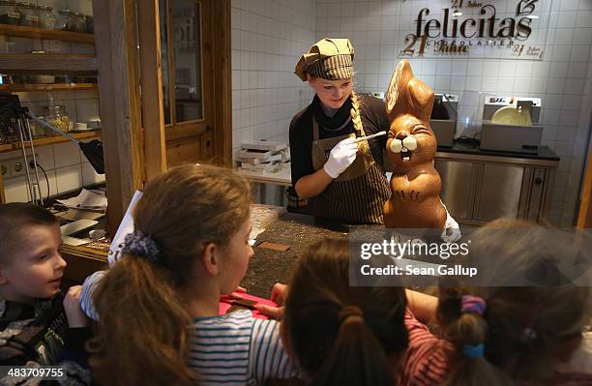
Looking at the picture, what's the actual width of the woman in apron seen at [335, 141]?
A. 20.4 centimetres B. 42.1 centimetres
B. 42.1 centimetres
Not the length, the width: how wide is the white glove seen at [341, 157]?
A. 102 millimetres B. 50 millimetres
A. 102 millimetres
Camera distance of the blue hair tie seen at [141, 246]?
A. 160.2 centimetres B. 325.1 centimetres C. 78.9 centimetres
A. 160.2 centimetres
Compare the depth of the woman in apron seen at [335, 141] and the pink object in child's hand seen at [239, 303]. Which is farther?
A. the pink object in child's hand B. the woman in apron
B. the woman in apron
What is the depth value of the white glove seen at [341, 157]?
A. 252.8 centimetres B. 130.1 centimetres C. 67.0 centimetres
A. 252.8 centimetres
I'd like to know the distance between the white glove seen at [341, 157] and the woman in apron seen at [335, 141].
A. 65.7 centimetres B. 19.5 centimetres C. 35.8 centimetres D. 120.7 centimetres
B. 19.5 centimetres
